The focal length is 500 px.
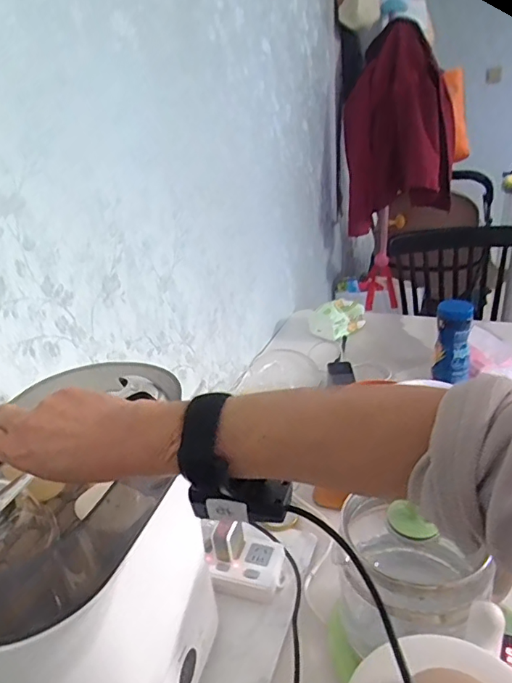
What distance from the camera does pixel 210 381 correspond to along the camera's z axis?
3.421 ft

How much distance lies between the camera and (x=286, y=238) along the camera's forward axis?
138.2 centimetres

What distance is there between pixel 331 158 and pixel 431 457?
1.656 m

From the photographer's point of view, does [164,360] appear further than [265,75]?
No

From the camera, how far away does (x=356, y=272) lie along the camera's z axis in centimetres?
234.5

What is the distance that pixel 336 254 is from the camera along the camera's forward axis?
204.3 centimetres

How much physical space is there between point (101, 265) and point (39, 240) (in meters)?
0.112

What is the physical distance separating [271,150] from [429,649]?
1.126m

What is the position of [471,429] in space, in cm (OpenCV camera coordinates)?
(10.8, 4.4, 25.1)

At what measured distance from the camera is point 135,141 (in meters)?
0.750

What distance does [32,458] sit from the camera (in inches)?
13.74

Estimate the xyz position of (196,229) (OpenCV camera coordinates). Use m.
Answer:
(-0.110, -0.209, 0.939)

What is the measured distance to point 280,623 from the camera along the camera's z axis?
62.7cm

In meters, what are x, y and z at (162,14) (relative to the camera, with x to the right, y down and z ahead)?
(-0.141, -0.492, 0.758)

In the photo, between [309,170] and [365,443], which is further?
[309,170]

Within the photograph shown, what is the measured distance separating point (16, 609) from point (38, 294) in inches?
14.26

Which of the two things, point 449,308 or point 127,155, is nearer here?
point 127,155

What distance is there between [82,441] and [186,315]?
1.999 ft

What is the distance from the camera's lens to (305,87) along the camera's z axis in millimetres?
1427

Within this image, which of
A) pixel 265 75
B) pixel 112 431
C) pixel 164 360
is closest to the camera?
pixel 112 431

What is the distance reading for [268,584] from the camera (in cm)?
64.6

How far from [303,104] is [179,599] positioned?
4.370ft

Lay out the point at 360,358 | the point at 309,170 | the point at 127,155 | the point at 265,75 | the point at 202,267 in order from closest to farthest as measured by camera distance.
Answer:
the point at 127,155 < the point at 202,267 < the point at 265,75 < the point at 360,358 < the point at 309,170
